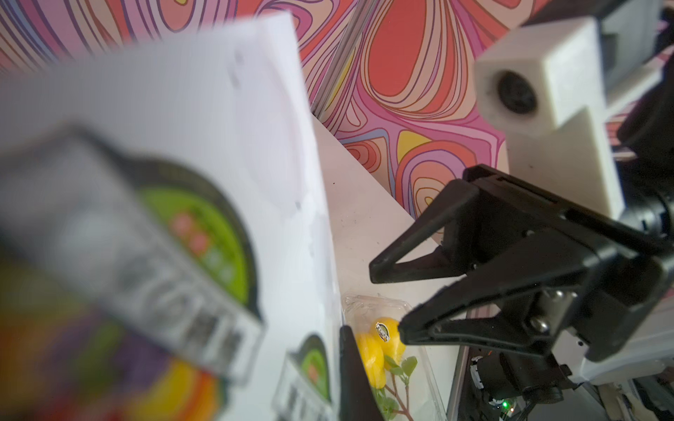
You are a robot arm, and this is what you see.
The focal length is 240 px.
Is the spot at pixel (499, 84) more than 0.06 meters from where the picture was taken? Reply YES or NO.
YES
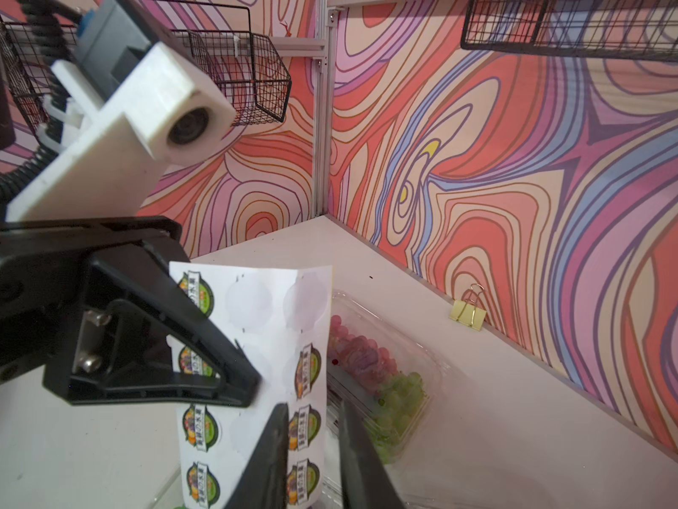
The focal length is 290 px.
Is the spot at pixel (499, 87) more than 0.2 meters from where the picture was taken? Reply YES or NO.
YES
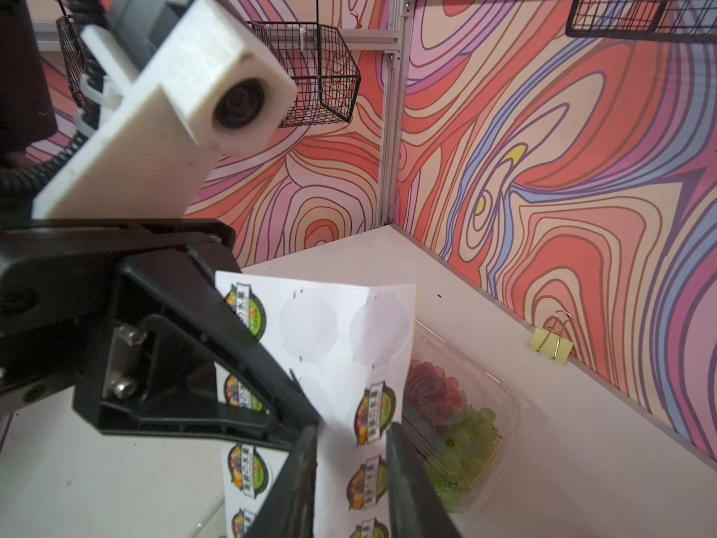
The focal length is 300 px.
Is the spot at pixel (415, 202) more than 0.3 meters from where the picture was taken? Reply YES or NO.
YES
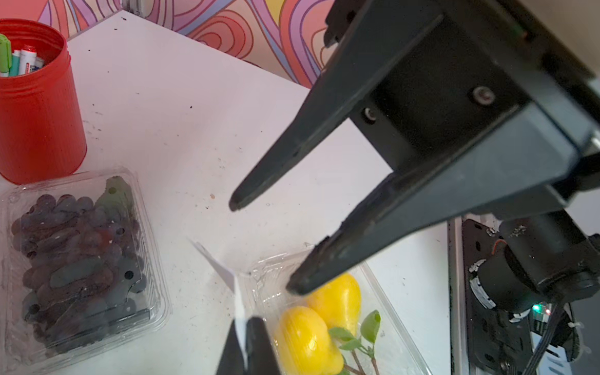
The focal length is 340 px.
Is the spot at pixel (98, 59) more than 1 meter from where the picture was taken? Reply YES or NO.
NO
